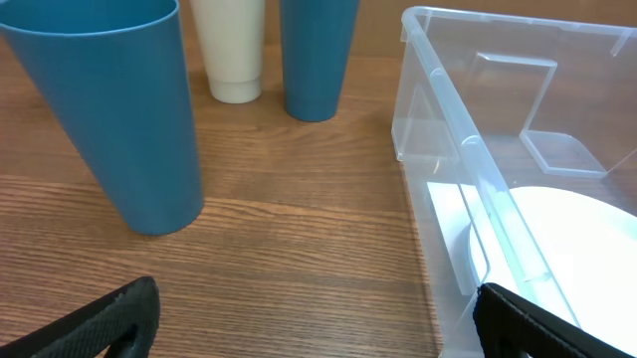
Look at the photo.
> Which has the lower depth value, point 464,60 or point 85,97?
point 85,97
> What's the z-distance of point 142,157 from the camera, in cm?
20.4
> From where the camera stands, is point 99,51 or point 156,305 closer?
point 156,305
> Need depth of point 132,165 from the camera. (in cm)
20.5
